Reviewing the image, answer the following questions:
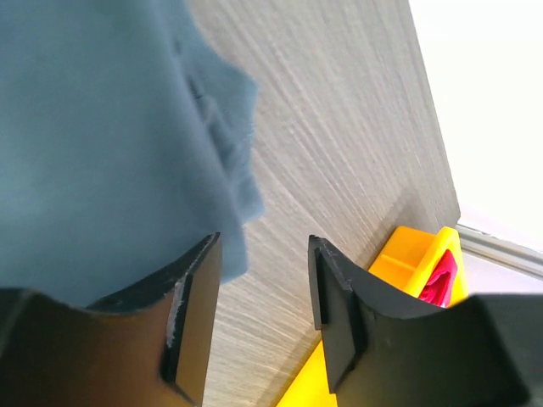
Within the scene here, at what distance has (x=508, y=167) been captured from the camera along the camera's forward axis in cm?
38.0

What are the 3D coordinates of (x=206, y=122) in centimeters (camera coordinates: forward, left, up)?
(17.8, 3.5, 4.3)

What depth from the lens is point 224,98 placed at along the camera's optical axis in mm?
187

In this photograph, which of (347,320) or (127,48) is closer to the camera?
(347,320)

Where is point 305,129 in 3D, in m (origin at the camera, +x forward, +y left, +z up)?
(0.246, -0.024, 0.055)

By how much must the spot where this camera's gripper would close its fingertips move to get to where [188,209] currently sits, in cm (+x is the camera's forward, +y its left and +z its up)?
(2.7, 4.2, 1.5)

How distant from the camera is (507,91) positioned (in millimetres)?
304

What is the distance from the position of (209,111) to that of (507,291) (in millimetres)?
527

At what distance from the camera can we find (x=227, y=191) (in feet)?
0.632

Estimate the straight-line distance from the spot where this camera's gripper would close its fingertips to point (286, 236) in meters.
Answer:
0.118

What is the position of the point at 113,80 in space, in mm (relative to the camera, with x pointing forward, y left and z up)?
(142, 69, 53)

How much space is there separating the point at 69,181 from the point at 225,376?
0.203 metres

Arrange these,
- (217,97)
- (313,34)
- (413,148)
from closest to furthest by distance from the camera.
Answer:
(217,97), (313,34), (413,148)

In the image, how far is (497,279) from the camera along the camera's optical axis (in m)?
0.503

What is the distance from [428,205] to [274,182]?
278mm

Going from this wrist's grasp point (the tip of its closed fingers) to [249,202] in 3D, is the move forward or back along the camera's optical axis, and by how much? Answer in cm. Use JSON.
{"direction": "forward", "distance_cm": 7.2}

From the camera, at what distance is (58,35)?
131mm

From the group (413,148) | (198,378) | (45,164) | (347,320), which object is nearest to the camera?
(347,320)

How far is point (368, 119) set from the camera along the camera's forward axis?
0.965ft

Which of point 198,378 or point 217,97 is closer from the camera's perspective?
point 198,378

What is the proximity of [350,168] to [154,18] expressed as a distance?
20.0cm

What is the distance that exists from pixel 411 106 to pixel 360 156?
0.297 feet

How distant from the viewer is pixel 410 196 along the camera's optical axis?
0.389 meters

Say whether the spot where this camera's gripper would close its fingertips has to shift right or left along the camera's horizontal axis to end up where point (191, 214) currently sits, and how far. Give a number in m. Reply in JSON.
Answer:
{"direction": "left", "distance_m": 0.041}

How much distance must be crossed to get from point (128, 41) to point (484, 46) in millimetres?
288

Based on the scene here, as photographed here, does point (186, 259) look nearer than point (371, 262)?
Yes

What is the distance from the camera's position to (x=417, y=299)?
7.8 cm
